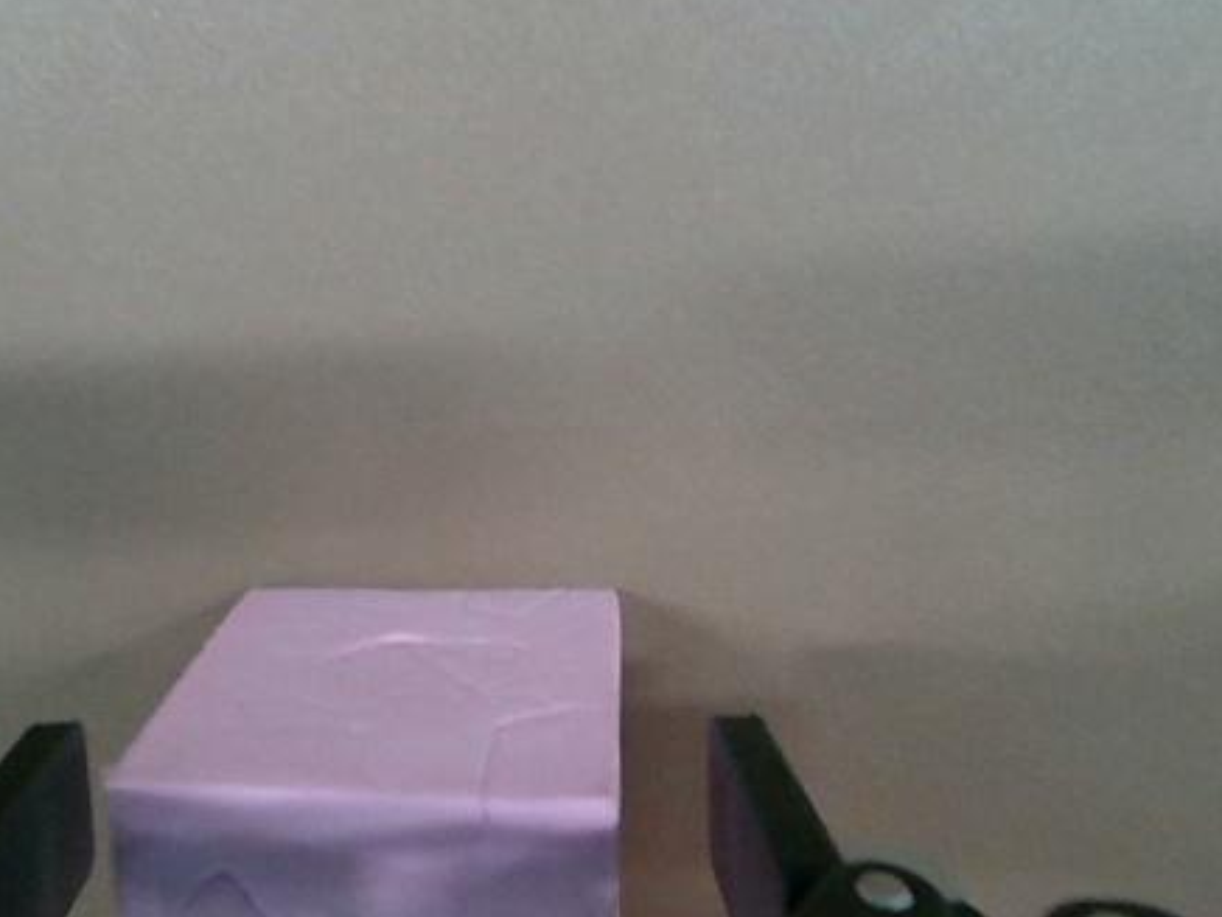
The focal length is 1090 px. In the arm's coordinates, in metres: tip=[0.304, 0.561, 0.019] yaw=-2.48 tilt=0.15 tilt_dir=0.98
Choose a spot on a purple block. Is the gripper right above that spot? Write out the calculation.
Purple block: at (365, 800)
Spot straight below the gripper: (403, 735)
Error right in the picture ~ 0.004 m
Error up in the picture ~ 0.013 m, ignoring height (the point only appears below the landing spot because of the viewpoint)
Picture right, in the arm's axes = (cos(yaw), sin(yaw)) = (cos(-2.48), sin(-2.48)) = (-0.789, -0.614)
Picture up, in the arm's axes = (-sin(yaw), cos(yaw)) = (0.614, -0.789)
Move = error right * picture right + error up * picture up = 0.004 * (-0.789, -0.614) + 0.013 * (0.614, -0.789) = (0.005, -0.013) m
Goal = tip + move = (0.304, 0.561) + (0.005, -0.013) = (0.309, 0.548) m
Length of the move = sqrt(0.005**2 + (-0.013)**2) = 0.014 m
Lined up (within 0.02 m)? 0.014 < 0.02, so yes
